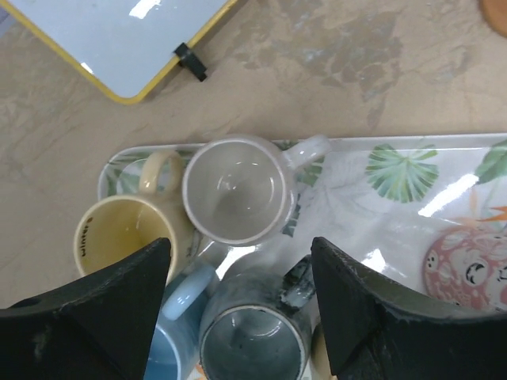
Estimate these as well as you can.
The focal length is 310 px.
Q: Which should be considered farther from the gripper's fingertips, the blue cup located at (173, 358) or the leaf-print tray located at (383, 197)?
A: leaf-print tray
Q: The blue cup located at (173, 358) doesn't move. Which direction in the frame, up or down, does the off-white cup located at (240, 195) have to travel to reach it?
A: down
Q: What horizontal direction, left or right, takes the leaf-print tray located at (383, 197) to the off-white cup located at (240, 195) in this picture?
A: left
